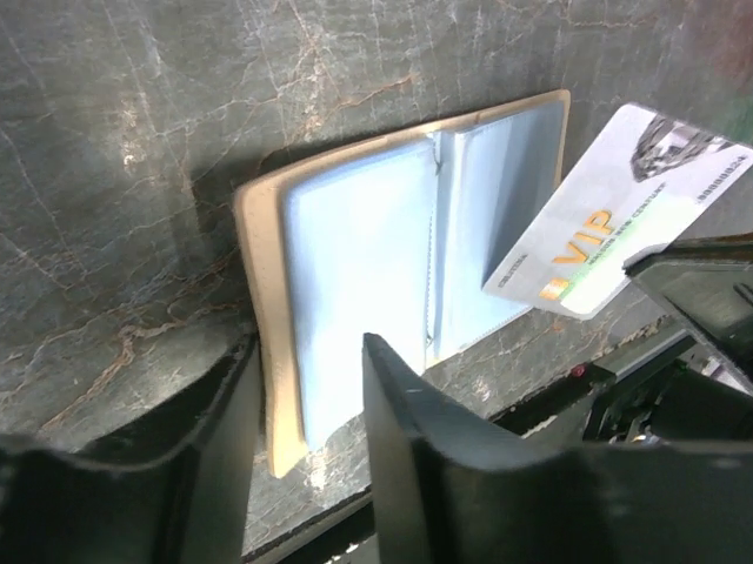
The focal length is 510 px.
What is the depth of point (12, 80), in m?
0.100
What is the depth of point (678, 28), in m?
0.240
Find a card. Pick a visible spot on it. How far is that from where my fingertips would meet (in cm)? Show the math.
Where the fingertips would meet: pixel (310, 347), depth ≈ 14.9 cm
Card: pixel (657, 167), depth ≈ 16.8 cm
Forward = object depth - fingertip depth = 16.8 - 14.9 = 1.9 cm
Right of the fingertips ≈ 11.5 cm
Down from the fingertips ≈ -5.7 cm
Total distance = sqrt(forward^2 + right^2 + down^2) = sqrt(1.9^2 + 11.5^2 + (-5.7)^2) = 13.0 cm
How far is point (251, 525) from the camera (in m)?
0.194
